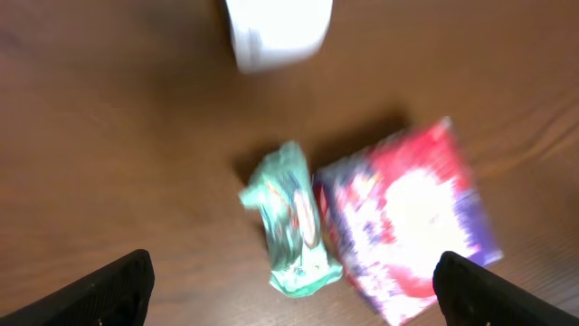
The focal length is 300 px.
With respect to the gripper tips, the lateral displacement of the purple-and-red pack located at (401, 207) is 8.4 cm right.
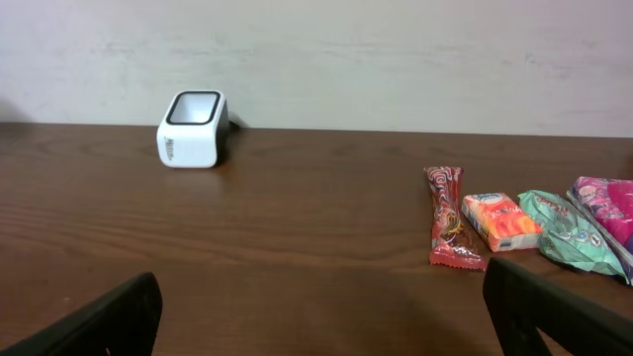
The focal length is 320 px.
With respect to the gripper tips, the lateral displacement of the orange packet located at (508, 230) is 20.0 cm right.
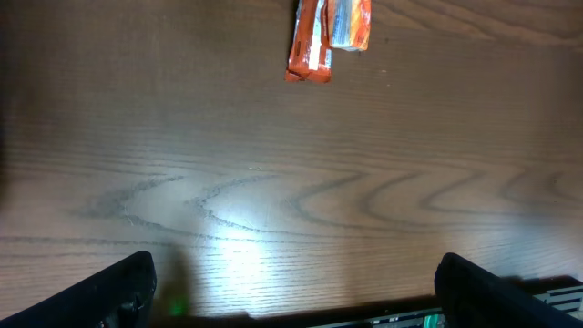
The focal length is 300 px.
With respect to the gripper tips, the lateral displacement of the orange packet located at (311, 55) is 1.8 cm right.
